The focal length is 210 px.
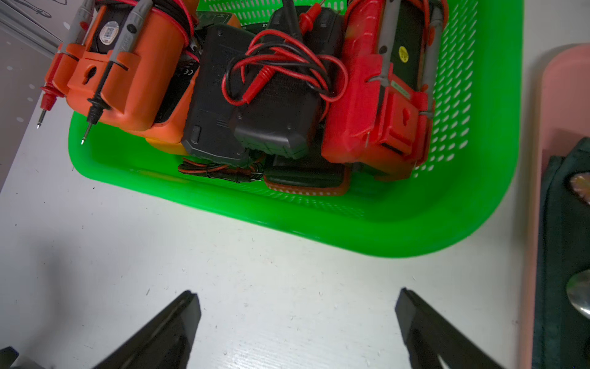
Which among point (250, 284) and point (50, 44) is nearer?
point (250, 284)

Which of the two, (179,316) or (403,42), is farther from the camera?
(403,42)

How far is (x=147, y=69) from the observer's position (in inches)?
6.72

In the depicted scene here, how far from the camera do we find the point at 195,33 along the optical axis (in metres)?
0.21

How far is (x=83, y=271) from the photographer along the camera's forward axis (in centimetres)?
29.8

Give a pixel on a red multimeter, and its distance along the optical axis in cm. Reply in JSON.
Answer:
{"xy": [377, 111], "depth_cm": 13.8}

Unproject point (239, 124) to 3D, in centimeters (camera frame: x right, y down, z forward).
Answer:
(-4.2, -4.0, 15.4)

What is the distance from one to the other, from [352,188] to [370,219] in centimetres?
8.4

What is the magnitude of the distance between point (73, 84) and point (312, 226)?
0.22m

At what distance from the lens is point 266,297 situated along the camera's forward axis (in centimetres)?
21.7

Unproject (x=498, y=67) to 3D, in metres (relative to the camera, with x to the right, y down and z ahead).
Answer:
(0.113, -0.060, 0.115)

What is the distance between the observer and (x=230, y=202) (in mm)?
145

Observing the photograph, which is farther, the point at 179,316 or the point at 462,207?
the point at 462,207

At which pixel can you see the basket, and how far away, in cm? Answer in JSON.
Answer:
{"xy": [479, 198], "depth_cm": 10.4}

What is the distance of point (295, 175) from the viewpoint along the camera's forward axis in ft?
0.65

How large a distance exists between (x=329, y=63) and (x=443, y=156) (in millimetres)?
103

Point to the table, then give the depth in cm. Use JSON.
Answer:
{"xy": [223, 287], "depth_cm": 23.3}

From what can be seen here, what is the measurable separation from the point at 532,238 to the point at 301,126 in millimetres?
198

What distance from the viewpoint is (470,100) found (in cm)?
12.7

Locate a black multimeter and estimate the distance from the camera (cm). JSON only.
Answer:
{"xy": [216, 96], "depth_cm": 18.5}

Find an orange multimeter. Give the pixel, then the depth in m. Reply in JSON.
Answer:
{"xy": [127, 79], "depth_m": 0.164}

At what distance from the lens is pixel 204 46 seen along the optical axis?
190 millimetres

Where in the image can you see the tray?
(565, 89)
